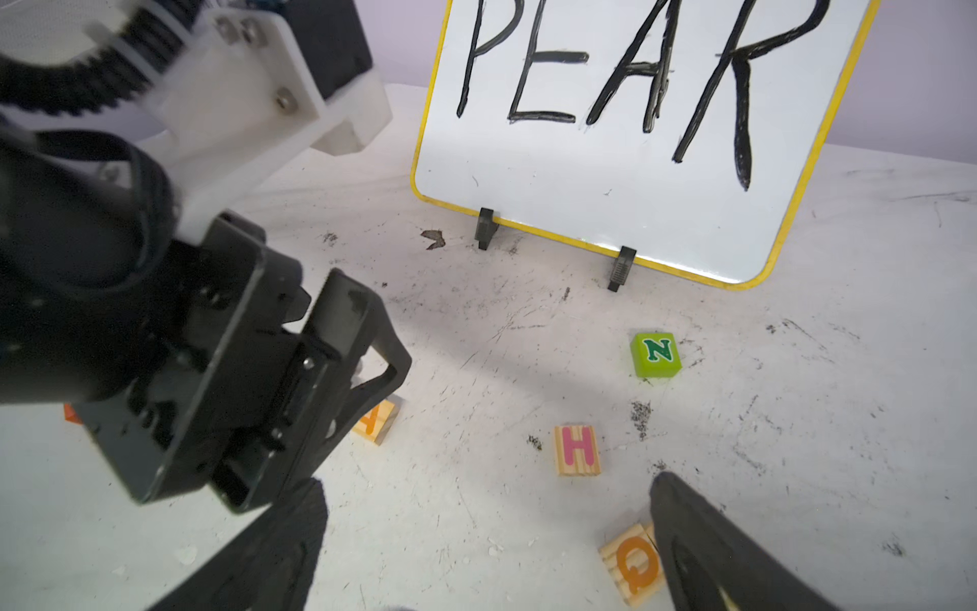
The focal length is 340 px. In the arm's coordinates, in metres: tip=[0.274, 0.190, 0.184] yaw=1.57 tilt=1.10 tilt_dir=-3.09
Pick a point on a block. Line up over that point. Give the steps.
Block: at (377, 421)
Going straight down, the gripper lands at: (506, 538)
Error right in the picture ~ -0.098 m
Error up in the picture ~ 0.069 m
Picture right, in the arm's axes = (cos(yaw), sin(yaw)) = (cos(1.57), sin(1.57)) = (0.001, 1.000)
Picture up, in the arm's axes = (-sin(yaw), cos(yaw)) = (-1.000, 0.001)
Move = error right * picture right + error up * picture up = -0.098 * (0.001, 1.000) + 0.069 * (-1.000, 0.001) = (-0.069, -0.098) m
New position = tip + move = (0.274, 0.190) + (-0.069, -0.098) = (0.205, 0.092) m
Distance to move = sqrt((-0.069)**2 + (-0.098)**2) = 0.120 m
Already lined up (within 0.02 m)? 0.120 >= 0.02, so no
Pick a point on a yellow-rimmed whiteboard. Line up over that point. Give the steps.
Yellow-rimmed whiteboard: at (608, 174)
Going straight down, the gripper lands at: (506, 538)
Error right in the picture ~ 0.104 m
Error up in the picture ~ 0.256 m
Picture right, in the arm's axes = (cos(yaw), sin(yaw)) = (cos(1.57), sin(1.57)) = (0.001, 1.000)
Picture up, in the arm's axes = (-sin(yaw), cos(yaw)) = (-1.000, 0.001)
Move = error right * picture right + error up * picture up = 0.104 * (0.001, 1.000) + 0.256 * (-1.000, 0.001) = (-0.256, 0.104) m
New position = tip + move = (0.274, 0.190) + (-0.256, 0.104) = (0.018, 0.294) m
Distance to move = sqrt((-0.256)**2 + 0.104**2) = 0.276 m
Already lined up (within 0.02 m)? 0.276 >= 0.02, so no
